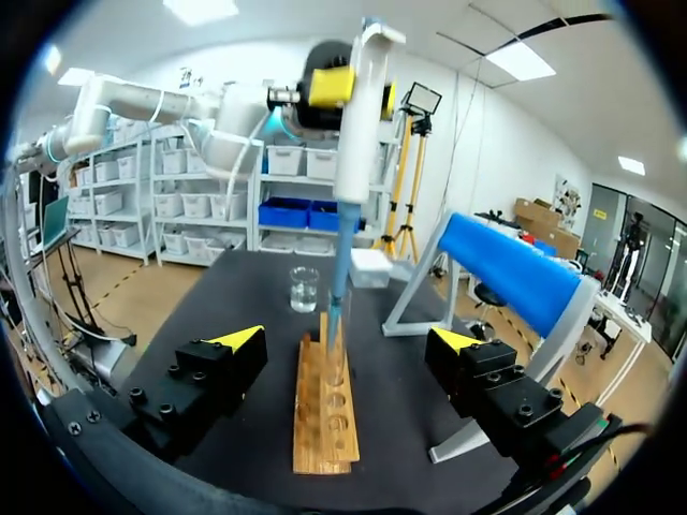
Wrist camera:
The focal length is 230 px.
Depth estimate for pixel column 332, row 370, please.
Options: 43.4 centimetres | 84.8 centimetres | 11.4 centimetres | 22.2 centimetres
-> 22.2 centimetres
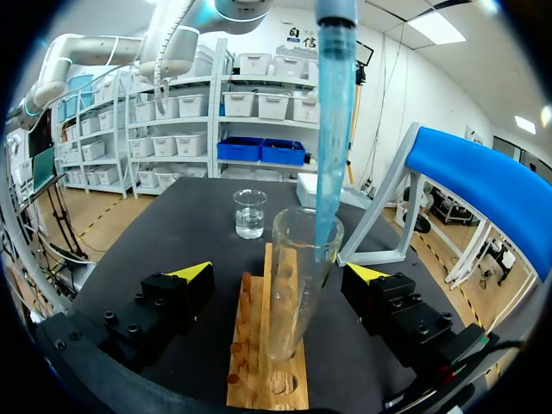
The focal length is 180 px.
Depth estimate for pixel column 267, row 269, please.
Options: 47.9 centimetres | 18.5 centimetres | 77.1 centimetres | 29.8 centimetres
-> 18.5 centimetres
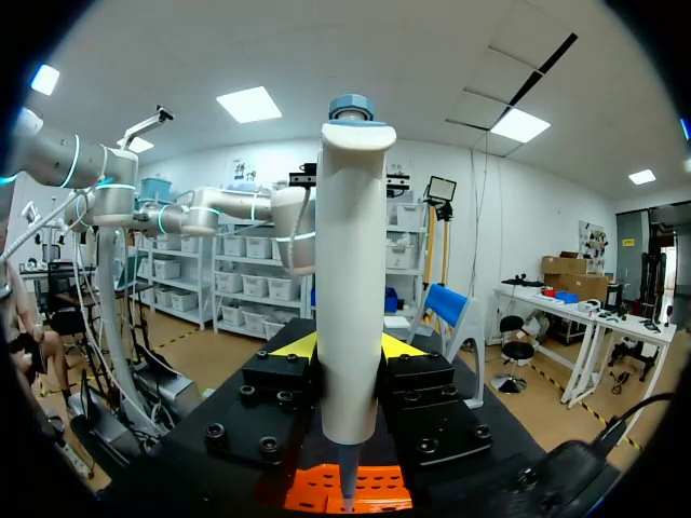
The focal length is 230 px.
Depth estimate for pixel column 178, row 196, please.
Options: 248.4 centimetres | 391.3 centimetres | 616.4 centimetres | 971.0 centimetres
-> 248.4 centimetres
